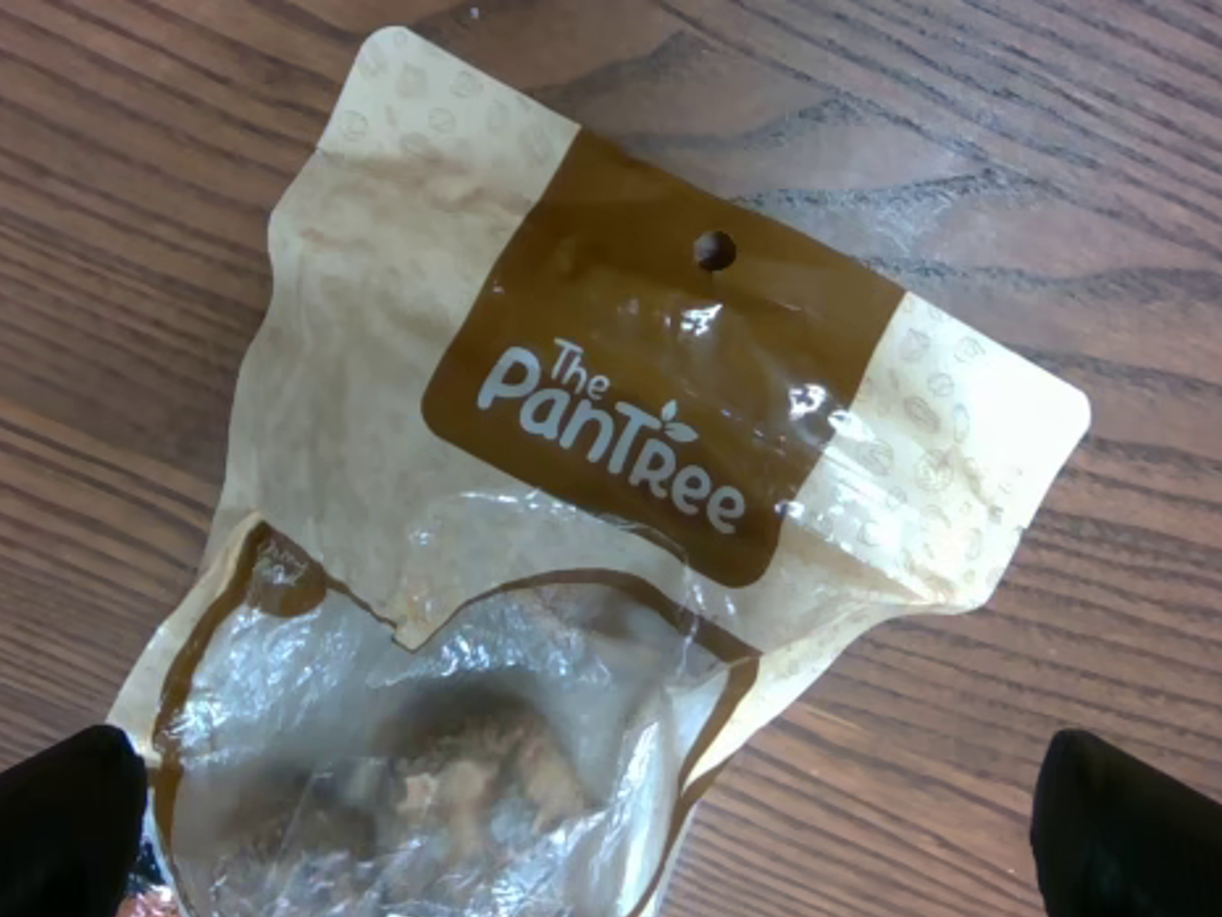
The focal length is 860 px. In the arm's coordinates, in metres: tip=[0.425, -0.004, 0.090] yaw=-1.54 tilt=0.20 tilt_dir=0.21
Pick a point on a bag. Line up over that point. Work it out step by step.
Bag: pixel (632, 450)
Spot straight below the gripper: (586, 563)
Gap right in the picture ≈ 0.008 m
Gap up in the picture ≈ 0.021 m
Picture right, in the arm's axes = (cos(yaw), sin(yaw)) = (cos(-1.54), sin(-1.54)) = (0.031, -1.000)
Picture up, in the arm's axes = (-sin(yaw), cos(yaw)) = (1.000, 0.031)
Move = gap right * picture right + gap up * picture up = 0.008 * (0.031, -1.000) + 0.021 * (1.000, 0.031) = (0.021, -0.007) m
New position = tip + move = (0.425, -0.004) + (0.021, -0.007) = (0.446, -0.011) m
Length of the move = sqrt(0.021^2 + (-0.007)^2) = 0.022 m
Lined up already (within 0.02 m)? 0.022 >= 0.02, so no
